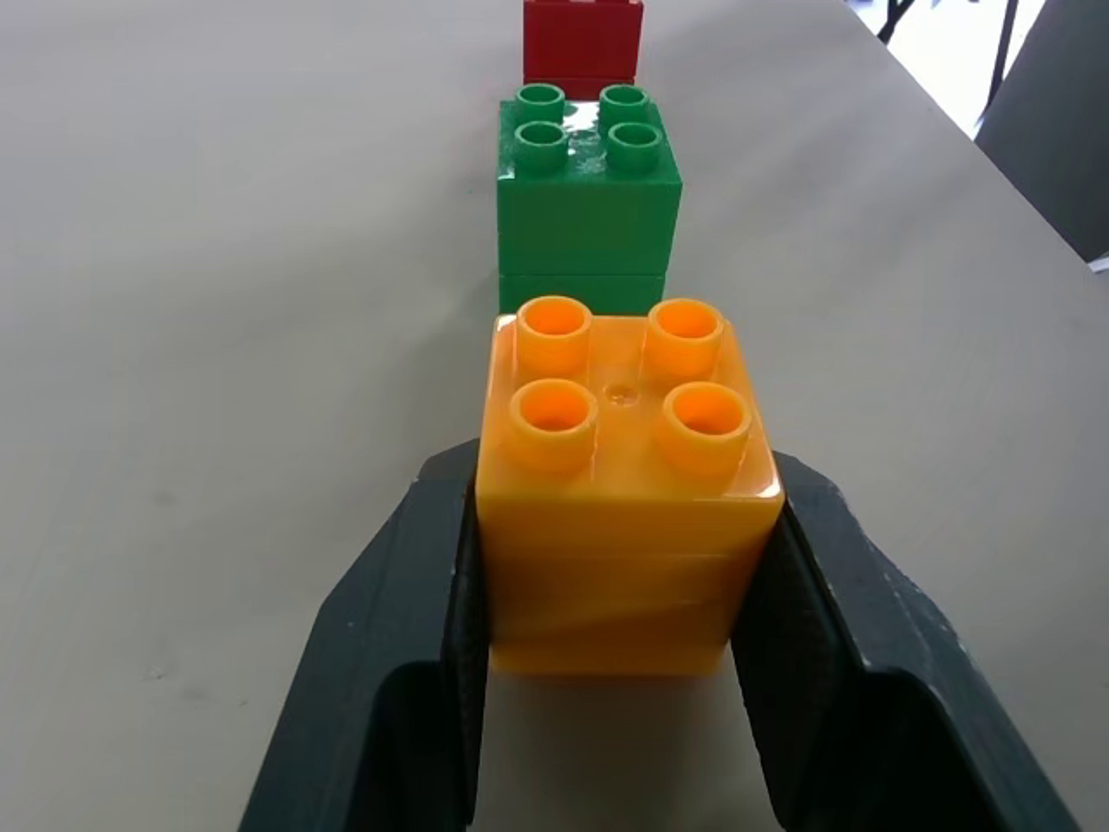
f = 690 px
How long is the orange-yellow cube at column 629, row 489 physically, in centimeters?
4.7
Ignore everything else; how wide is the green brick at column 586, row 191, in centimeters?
3.1
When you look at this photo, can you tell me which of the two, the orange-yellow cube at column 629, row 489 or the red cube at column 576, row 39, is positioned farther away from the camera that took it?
red cube
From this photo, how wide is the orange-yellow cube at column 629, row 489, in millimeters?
32
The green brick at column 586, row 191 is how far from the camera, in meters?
0.116
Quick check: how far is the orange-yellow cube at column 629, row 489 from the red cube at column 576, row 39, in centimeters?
15.0
